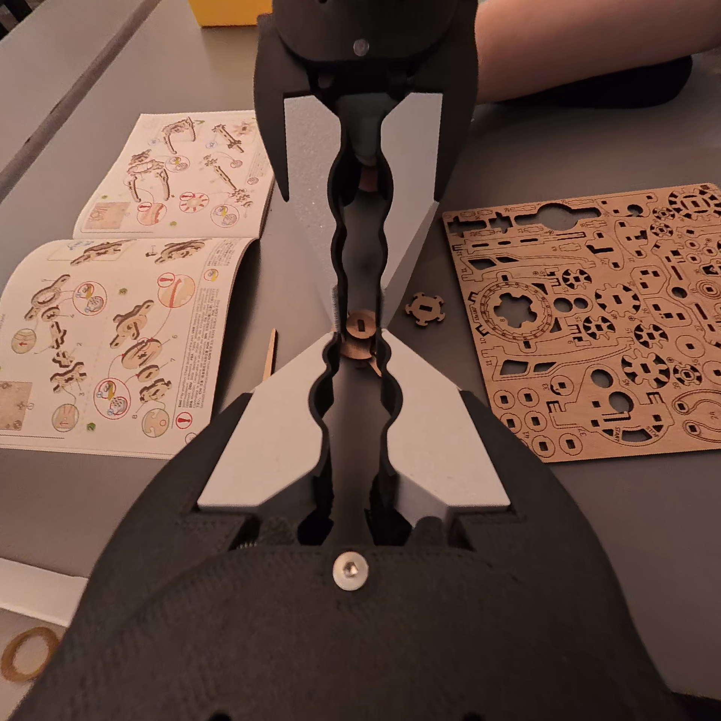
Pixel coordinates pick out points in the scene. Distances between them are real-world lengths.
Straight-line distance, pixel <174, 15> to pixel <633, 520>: 645 mm.
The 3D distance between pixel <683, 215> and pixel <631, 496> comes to 185 mm.
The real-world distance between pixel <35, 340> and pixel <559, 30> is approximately 386 mm.
